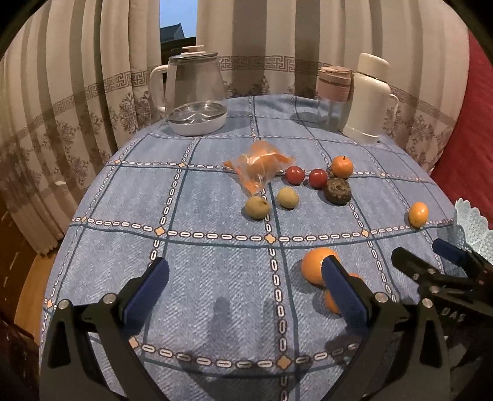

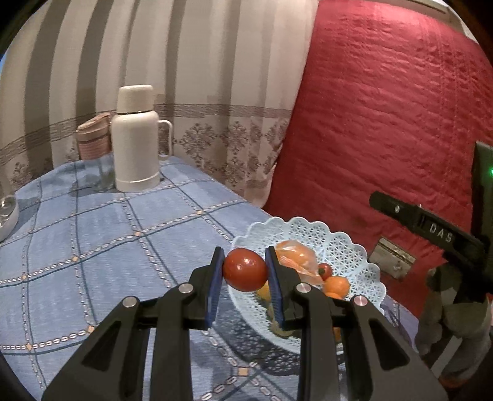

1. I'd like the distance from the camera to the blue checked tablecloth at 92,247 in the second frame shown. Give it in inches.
The depth is 9.2 inches.
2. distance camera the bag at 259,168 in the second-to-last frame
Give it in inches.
About 10.1 inches.
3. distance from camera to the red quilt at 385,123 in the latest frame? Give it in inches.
Estimated at 27.3 inches.
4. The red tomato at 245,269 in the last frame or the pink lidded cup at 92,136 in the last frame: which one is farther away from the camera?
Farther: the pink lidded cup
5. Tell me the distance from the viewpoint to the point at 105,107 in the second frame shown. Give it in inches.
I'd say 15.4 inches.
